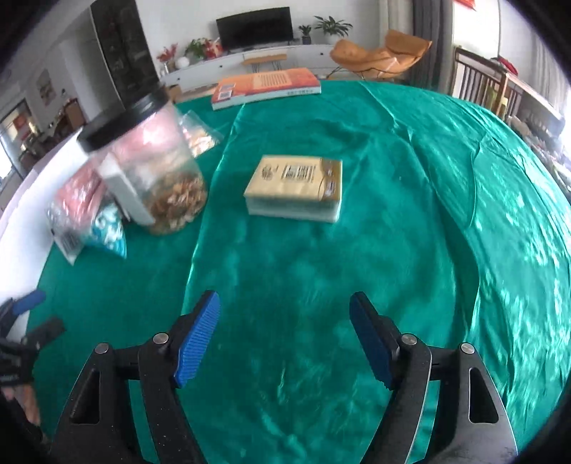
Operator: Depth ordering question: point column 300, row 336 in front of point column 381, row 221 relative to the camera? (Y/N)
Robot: Y
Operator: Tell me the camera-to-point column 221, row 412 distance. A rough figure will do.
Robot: Estimated at 104 millimeters.
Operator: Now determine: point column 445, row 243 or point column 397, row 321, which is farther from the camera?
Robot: point column 445, row 243
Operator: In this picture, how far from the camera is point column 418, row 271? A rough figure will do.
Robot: It's 143 millimeters away.
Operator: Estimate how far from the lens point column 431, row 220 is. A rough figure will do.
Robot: Somewhere near 166 millimeters.
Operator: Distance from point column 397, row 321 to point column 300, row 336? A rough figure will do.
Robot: Somewhere around 66 millimeters.
